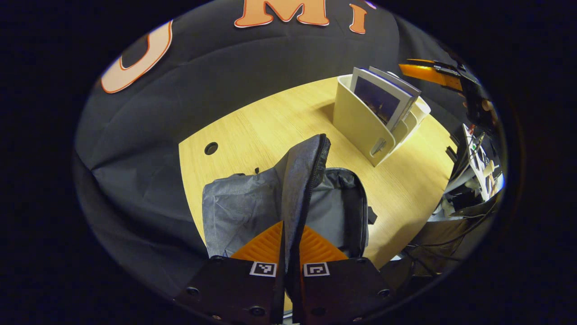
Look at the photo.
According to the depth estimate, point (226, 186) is 35.5 centimetres from the camera.
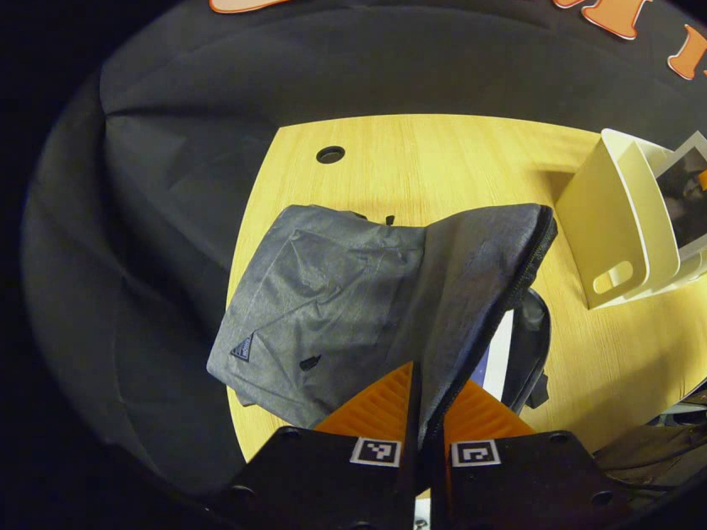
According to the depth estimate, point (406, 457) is 6.2 centimetres from the camera.
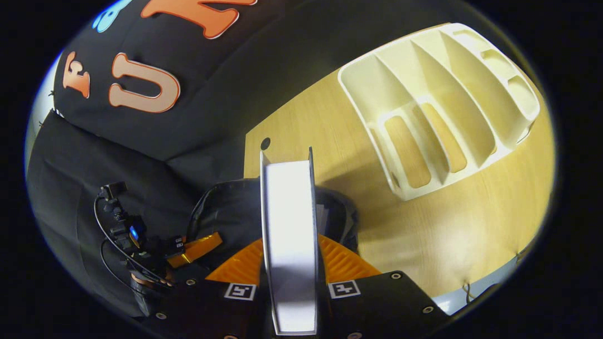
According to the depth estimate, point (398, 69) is 25.2 centimetres from the camera.
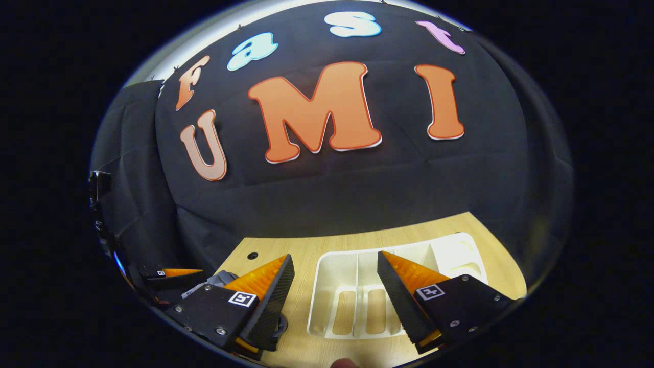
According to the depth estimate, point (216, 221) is 71.3 centimetres from the camera.
